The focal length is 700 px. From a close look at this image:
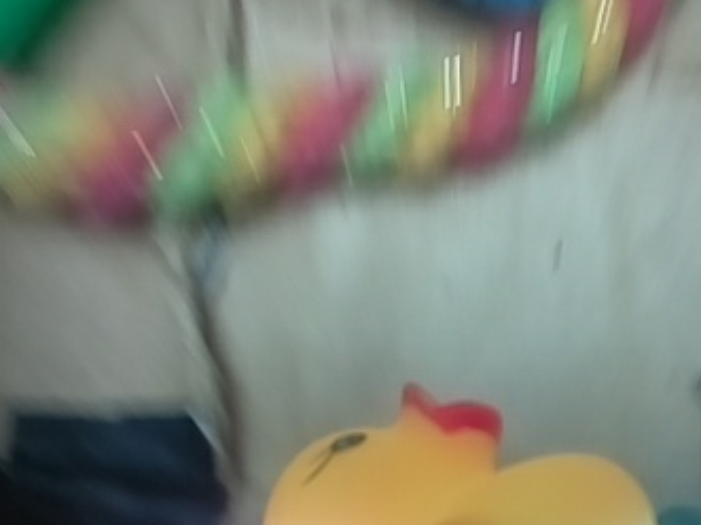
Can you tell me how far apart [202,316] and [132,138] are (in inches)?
1.49

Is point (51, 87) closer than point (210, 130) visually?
No

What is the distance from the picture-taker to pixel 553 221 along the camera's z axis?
0.128 m

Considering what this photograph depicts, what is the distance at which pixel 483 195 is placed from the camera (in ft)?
0.425

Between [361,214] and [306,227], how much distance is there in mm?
11

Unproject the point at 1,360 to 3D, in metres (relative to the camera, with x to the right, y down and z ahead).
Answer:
(-0.070, 0.019, 0.143)

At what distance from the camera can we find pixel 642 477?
4.88 inches

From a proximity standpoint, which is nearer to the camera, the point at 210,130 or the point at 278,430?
the point at 210,130

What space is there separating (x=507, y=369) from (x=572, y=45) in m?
0.058

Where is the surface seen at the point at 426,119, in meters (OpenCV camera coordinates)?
(0.012, -0.024, 0.117)

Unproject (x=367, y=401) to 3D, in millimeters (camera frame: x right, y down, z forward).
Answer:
(3, 26, 133)

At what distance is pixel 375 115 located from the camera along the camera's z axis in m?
0.117

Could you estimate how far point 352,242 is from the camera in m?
0.133

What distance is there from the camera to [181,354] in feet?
0.445

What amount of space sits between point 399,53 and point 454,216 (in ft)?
0.103

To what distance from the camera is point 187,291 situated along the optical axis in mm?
136

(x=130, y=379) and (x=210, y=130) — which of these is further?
(x=130, y=379)

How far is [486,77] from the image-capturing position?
0.381ft

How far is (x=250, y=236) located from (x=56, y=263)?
3.9 centimetres

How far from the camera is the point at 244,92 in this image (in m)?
0.118

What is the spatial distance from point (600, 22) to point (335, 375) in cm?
7.8
